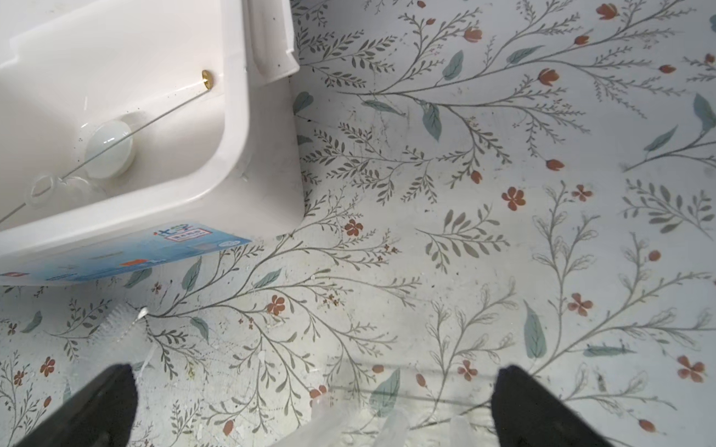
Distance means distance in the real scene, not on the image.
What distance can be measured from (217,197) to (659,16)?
0.37m

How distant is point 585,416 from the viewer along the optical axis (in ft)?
0.88

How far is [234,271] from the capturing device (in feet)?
1.09

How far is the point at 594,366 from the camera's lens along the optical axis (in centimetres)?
27.3

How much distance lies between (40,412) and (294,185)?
12.46 inches

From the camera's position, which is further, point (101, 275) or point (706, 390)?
point (101, 275)

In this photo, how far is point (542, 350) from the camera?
27.9cm

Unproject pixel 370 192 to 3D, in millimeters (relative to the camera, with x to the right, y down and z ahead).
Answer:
(8, -27, 325)

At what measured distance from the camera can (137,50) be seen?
0.33m

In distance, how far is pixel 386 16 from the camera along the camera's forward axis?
1.188ft

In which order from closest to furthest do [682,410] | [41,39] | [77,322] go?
[682,410]
[41,39]
[77,322]

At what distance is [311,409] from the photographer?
296 millimetres

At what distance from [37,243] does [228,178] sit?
10.4 cm

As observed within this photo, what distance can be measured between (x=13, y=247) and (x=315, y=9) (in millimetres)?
340

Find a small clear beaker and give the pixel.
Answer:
(44, 185)

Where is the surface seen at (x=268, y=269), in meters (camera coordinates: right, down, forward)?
(-0.082, 0.037, 0.327)

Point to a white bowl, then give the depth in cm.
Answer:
[105, 139], 36.7 cm

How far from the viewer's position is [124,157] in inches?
14.00

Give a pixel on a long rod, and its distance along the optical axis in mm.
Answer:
(161, 115), 381 mm

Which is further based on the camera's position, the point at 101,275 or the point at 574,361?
the point at 101,275
